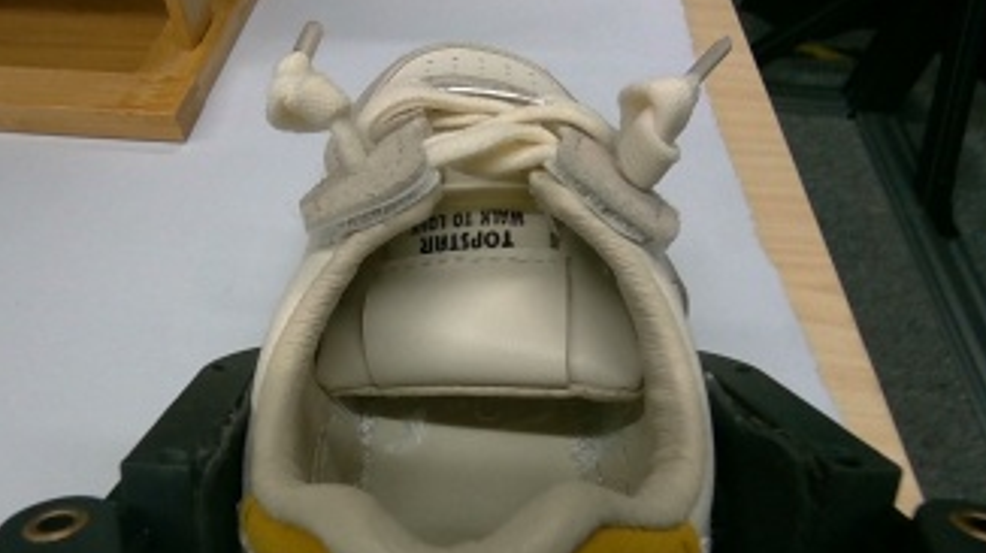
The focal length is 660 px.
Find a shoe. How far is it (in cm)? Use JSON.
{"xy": [473, 509], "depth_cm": 8.2}
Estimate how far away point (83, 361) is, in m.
0.149
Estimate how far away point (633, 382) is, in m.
0.079
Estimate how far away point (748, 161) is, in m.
0.191
